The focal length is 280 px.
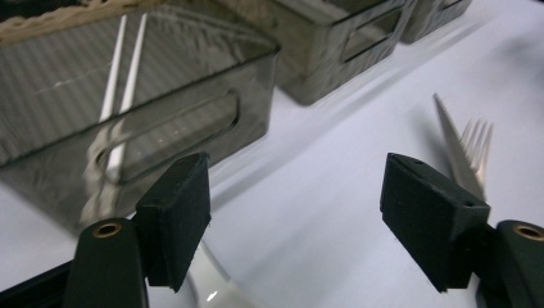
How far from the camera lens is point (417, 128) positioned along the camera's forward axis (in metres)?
0.25

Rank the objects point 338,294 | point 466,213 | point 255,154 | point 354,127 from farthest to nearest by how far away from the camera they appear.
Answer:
point 354,127, point 255,154, point 338,294, point 466,213

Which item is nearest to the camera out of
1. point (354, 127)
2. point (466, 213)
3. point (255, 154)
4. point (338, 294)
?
point (466, 213)

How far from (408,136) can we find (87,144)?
0.761 feet

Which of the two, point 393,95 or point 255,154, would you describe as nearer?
point 255,154

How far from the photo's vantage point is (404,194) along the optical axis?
8.5cm

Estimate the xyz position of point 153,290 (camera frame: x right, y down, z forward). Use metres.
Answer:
(-0.065, 0.074, 0.150)

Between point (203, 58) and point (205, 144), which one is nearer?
point (205, 144)

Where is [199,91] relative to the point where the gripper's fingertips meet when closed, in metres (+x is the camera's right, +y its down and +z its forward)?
(-0.048, -0.040, 0.034)

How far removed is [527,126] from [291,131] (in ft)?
0.74

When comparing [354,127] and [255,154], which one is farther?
[354,127]

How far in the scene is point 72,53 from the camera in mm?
270

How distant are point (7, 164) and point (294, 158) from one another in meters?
0.16

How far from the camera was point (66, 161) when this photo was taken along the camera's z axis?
0.402 feet

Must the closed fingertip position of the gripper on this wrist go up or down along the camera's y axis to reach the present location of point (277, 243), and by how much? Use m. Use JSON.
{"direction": "down", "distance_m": 0.048}

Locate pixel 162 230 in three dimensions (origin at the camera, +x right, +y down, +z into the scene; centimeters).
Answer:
(-2.6, 1.8, 6.6)

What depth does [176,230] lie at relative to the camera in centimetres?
7.0

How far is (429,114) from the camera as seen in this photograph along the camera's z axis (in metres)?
0.26

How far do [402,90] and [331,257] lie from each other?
0.620ft

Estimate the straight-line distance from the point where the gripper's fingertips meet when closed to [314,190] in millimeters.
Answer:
91

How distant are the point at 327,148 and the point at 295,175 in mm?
39

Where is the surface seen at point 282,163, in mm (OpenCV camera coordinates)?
(8, 7, 212)

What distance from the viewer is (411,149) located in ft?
0.76

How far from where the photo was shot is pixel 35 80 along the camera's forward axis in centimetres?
24.4

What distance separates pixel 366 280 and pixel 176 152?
0.15 m

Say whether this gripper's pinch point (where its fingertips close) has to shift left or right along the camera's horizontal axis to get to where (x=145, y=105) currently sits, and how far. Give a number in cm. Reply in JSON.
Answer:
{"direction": "left", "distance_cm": 7.0}

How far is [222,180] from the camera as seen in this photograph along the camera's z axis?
19.9 centimetres
